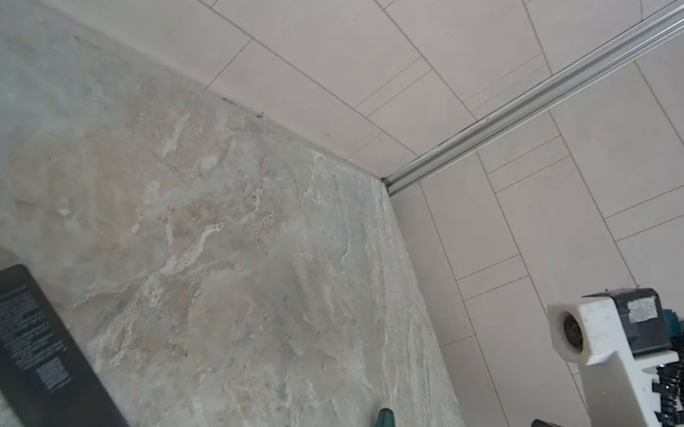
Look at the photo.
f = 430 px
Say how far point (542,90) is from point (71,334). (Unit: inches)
30 in
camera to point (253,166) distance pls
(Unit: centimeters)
52 cm
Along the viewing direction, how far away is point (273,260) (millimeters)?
471 mm
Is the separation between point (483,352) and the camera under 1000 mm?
yes
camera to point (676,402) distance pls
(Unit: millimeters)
223 mm
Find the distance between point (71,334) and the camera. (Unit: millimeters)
270 mm
